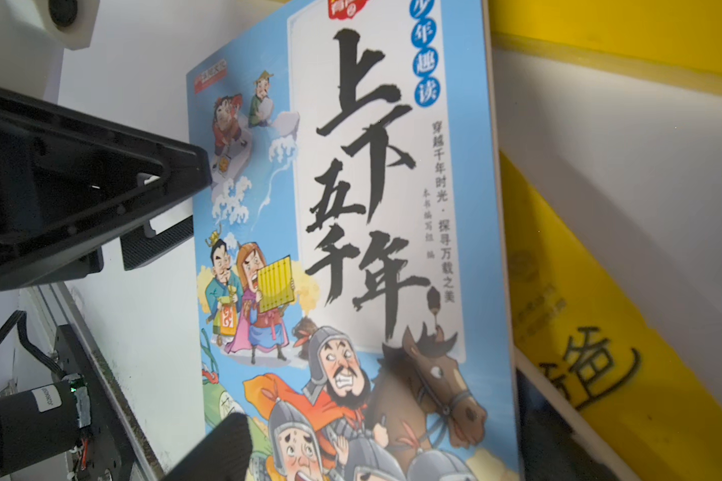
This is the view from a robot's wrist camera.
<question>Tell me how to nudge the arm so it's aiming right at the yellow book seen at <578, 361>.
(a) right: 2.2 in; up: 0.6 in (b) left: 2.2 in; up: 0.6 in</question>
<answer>(a)</answer>
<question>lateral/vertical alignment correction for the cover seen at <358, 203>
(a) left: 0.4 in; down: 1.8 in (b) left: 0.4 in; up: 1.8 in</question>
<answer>(b)</answer>
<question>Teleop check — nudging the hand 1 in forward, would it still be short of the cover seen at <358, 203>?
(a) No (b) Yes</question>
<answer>(b)</answer>
